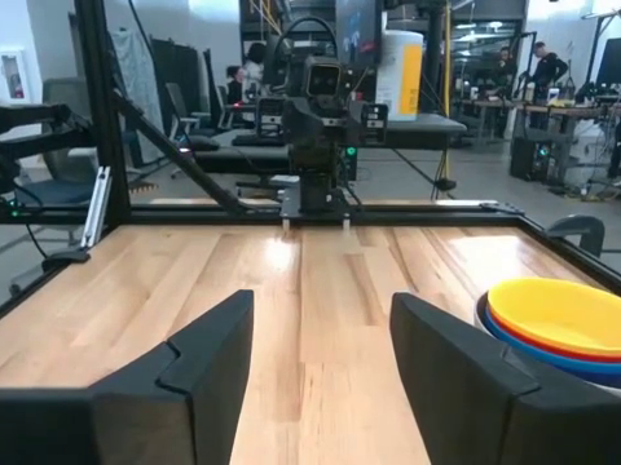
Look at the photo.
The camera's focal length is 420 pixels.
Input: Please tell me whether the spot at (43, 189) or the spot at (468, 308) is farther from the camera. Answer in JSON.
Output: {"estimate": "spot at (43, 189)"}
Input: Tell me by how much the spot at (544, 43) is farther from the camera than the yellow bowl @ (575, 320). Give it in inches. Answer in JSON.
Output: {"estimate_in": 166.0}
